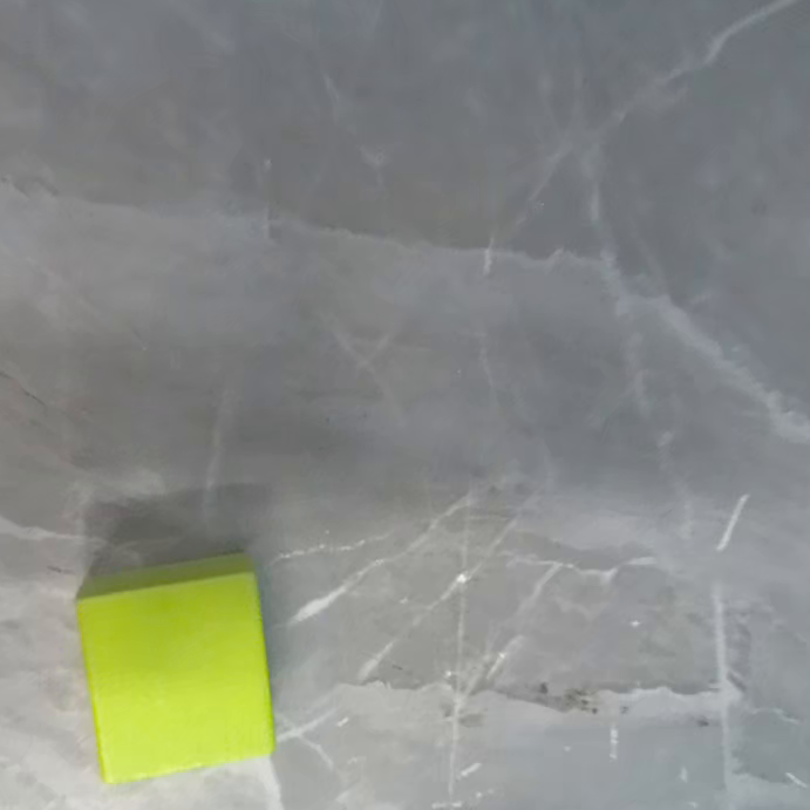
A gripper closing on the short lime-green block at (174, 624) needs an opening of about 0.029 meters.
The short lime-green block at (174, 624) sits 0.130 meters from the camera.
